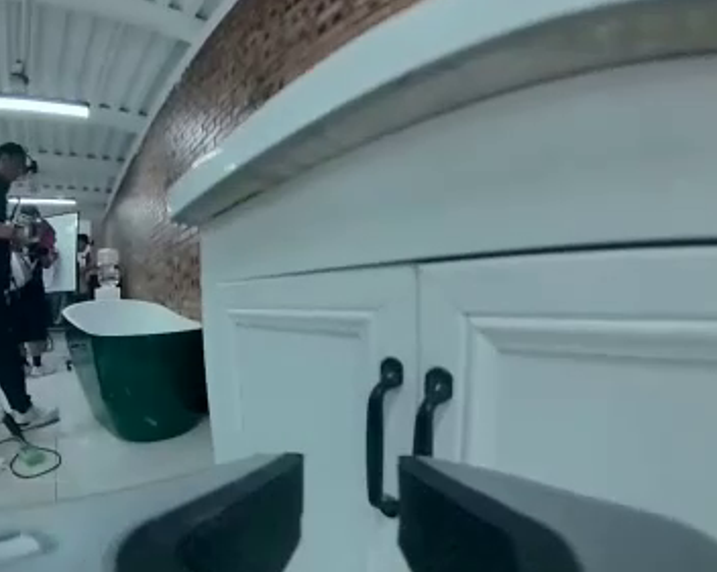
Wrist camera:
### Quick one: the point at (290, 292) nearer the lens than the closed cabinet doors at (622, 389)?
no

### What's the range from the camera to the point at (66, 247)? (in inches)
99 inches

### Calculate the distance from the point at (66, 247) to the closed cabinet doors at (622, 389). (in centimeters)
407 centimeters

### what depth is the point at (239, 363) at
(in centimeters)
35 centimeters

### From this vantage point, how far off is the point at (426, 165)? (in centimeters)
19 centimeters

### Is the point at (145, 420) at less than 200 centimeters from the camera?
yes

